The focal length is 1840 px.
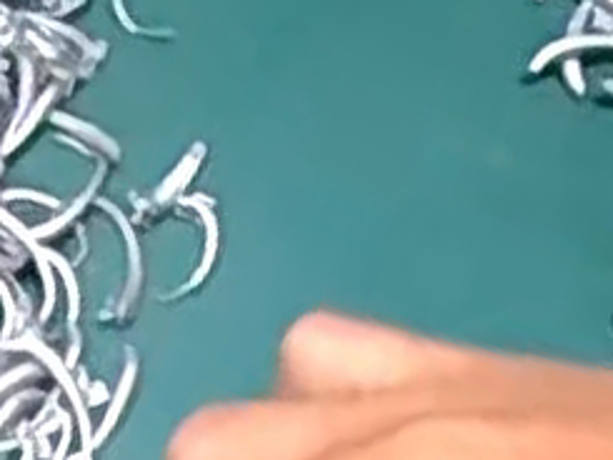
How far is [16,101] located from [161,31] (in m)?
0.035

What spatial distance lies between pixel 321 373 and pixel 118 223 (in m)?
0.076

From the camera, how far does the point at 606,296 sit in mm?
344

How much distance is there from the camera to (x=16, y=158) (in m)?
0.359

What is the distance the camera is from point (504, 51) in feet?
1.226

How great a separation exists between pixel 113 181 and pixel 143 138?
1.1 cm

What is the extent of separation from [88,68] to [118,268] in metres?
0.048

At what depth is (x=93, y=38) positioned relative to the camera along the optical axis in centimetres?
37.4

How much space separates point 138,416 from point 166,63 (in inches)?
3.12

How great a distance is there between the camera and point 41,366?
0.326 metres

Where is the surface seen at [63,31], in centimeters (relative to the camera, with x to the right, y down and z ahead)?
(-5.0, -4.1, 37.3)

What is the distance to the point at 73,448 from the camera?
326 mm

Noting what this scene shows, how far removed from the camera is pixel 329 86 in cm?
37.1

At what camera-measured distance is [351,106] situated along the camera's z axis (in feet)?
1.211

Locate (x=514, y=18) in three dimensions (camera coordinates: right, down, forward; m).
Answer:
(0.042, -0.043, 0.378)

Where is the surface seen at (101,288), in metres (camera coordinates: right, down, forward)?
(-0.039, 0.011, 0.344)

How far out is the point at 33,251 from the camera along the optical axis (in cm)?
34.3
